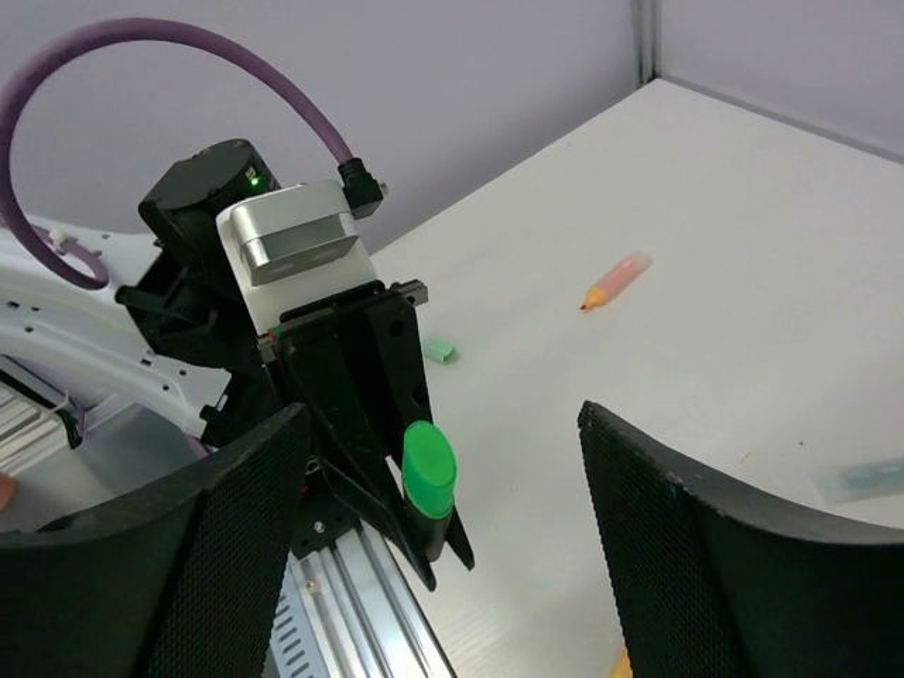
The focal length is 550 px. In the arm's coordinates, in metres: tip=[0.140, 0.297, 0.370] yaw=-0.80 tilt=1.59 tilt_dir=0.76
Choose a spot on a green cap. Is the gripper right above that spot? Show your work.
Green cap: pixel (428, 459)
Going straight down, the gripper lands at: (582, 673)
Gap right in the picture: about -0.017 m
Gap up in the picture: about 0.012 m
Picture right, in the arm's axes = (cos(yaw), sin(yaw)) = (cos(-0.80), sin(-0.80)) = (0.697, -0.717)
Picture up, in the arm's axes = (-sin(yaw), cos(yaw)) = (0.717, 0.697)
Move = gap right * picture right + gap up * picture up = -0.017 * (0.697, -0.717) + 0.012 * (0.717, 0.697) = (-0.003, 0.021) m
New position = tip + move = (0.140, 0.297) + (-0.003, 0.021) = (0.137, 0.318) m
Distance to move = sqrt((-0.003)^2 + 0.021^2) = 0.021 m
Lined up (within 0.02 m)? 0.021 >= 0.02, so no
